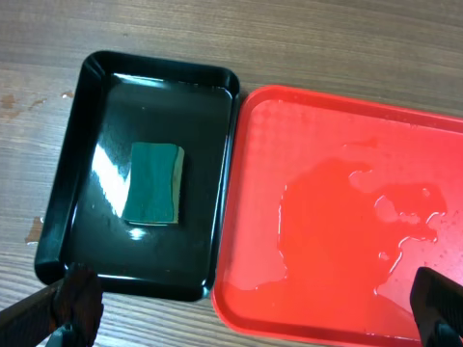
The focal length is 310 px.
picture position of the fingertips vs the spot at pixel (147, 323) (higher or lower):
higher
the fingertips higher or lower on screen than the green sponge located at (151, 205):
lower
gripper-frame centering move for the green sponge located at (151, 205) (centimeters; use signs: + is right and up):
[-11.6, -11.3]
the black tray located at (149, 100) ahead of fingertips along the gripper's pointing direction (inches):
12.9
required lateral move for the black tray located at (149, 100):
left
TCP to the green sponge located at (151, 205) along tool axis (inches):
8.9
